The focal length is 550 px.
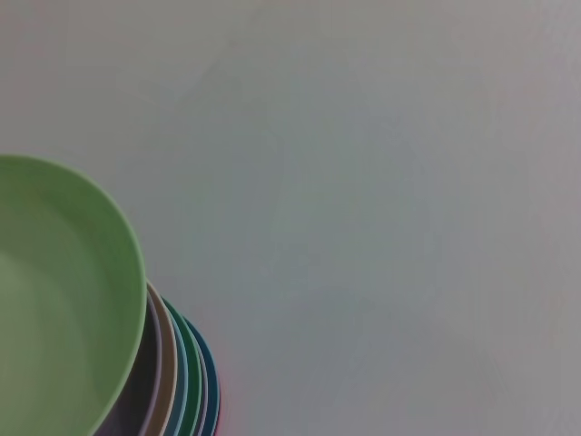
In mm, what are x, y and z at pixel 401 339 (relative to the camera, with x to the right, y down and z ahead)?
(101, 116, 532)

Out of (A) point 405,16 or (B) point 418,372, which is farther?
(A) point 405,16

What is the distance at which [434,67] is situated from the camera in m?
0.64

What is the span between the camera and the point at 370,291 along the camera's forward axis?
1.806 feet

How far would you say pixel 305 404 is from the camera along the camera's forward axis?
51.4cm

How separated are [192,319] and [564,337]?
356 millimetres

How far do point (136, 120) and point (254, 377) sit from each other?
316 mm

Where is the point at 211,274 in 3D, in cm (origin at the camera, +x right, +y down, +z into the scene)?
(-8.8, 5.7, 56.6)

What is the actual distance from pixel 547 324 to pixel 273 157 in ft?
1.06

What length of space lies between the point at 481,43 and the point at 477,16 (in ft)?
0.12

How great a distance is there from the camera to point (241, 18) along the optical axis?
67.4 cm

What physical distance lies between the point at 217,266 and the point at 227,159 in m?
0.12

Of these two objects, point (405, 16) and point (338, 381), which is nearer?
point (338, 381)

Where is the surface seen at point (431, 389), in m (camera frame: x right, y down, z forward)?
(0.125, 0.157, 0.513)

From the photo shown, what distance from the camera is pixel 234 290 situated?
0.56 metres

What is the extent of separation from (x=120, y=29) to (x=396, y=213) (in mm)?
395

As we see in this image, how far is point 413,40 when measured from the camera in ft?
2.13

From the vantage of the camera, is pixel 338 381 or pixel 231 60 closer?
pixel 338 381

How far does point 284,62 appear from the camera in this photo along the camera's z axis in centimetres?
65.1

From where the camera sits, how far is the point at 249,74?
64.8 cm

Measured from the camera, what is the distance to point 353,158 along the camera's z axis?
60.4 centimetres
